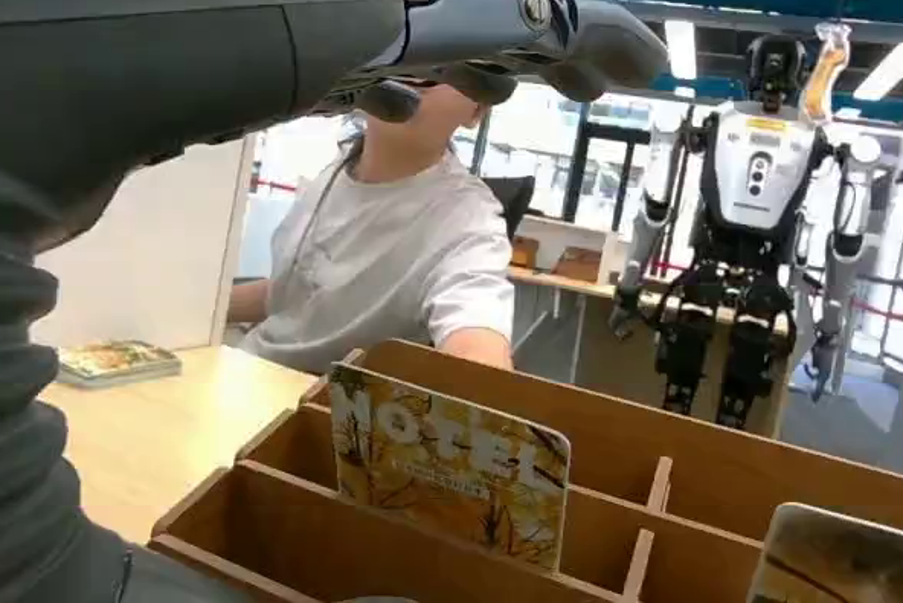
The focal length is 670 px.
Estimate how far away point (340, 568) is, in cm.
13.7
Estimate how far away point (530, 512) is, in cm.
12.3
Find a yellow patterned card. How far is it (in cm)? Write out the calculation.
Position in the image: (447, 461)
Endpoints: (332, 426), (565, 504)
Apparent size = √((565 - 332)² + (504 - 426)²) = 246 px
True size ≈ 4.7 cm
Depth = focal length × true size / apparent size = 670 × 4.7 / 246 = 12.8 cm
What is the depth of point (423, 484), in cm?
12.9
